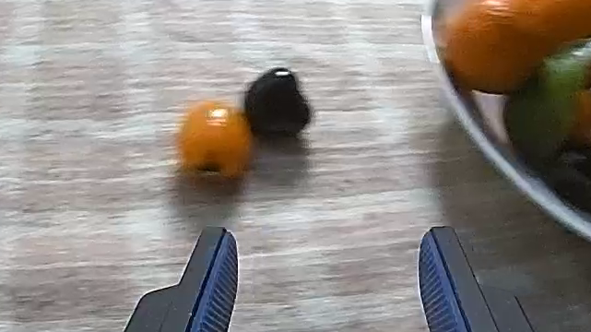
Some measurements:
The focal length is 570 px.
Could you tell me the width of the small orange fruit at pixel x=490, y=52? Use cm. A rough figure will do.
3 cm
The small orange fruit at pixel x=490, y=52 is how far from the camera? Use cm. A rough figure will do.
19 cm
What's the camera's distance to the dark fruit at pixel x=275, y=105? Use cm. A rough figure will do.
20 cm
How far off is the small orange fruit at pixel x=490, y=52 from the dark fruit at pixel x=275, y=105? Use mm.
77 mm
